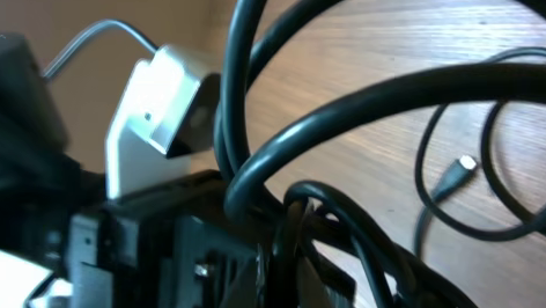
Which one's nearer, the point at (177,242) or the point at (454,122)?
The point at (177,242).

Can you tell if the point at (107,70) is closer to the camera than the point at (165,112)?
No.

For the point at (474,111) and the point at (196,100), whose distance to the camera is larger?
The point at (474,111).

distance from the point at (454,122) to the point at (165,112)?
Roughly 9.5 in.

Report the depth value at the point at (14,170).
Roughly 6.9 in.

Measure the point at (14,170) to the point at (474,111), straight line.
Roughly 11.7 in.

